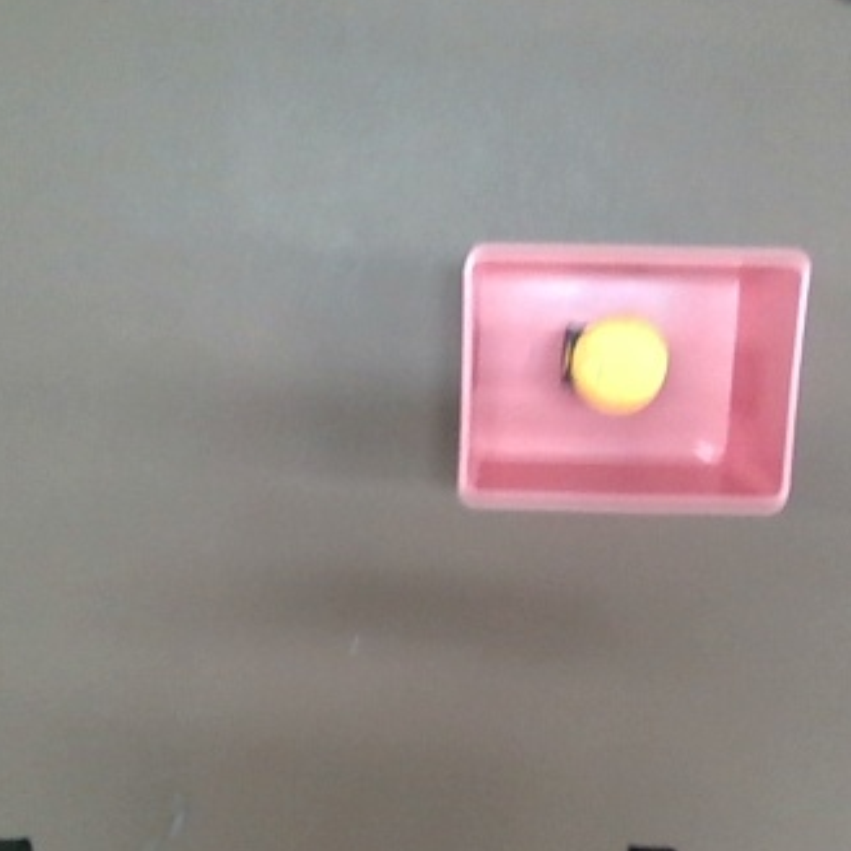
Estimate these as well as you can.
1. Sorting the image centre and the yellow button located at (616, 359) by x descending, which comes first, the object or the centre?
the object
2. If the yellow button located at (616, 359) were dragged vertically to the bottom of the photo, would the bottom-left quarter contain it?
no
